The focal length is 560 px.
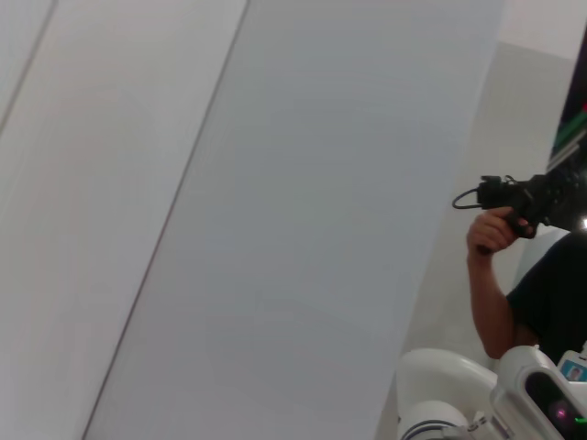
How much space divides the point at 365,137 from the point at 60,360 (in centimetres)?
48.9

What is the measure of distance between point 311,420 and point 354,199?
0.305 m

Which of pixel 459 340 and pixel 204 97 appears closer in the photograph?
pixel 204 97

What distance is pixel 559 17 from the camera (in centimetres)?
161.9

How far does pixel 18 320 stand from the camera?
0.557 meters

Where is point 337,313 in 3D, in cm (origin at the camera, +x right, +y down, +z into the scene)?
(6.9, 12.5, 76.5)

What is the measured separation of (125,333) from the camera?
30.37 inches

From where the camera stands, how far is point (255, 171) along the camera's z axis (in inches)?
31.36

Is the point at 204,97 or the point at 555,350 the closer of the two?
the point at 204,97

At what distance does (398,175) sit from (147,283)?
383mm

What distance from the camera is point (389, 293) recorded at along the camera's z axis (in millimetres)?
766

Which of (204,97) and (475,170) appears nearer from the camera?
(204,97)

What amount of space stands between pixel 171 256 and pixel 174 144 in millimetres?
157

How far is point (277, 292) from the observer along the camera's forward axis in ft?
2.538

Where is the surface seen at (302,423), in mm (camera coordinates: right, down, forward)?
(20, 268, 749)

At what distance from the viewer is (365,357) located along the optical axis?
75.6cm

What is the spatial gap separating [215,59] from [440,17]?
12.92 inches

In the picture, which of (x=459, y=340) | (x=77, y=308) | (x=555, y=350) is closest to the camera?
(x=77, y=308)

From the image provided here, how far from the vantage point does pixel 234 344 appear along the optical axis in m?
0.768

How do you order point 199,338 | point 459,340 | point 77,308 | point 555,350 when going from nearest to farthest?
point 77,308, point 199,338, point 555,350, point 459,340

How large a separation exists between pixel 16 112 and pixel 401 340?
0.538 meters

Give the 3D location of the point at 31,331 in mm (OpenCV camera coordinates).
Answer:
(-264, 112, 582)

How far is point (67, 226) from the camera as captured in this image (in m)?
0.588
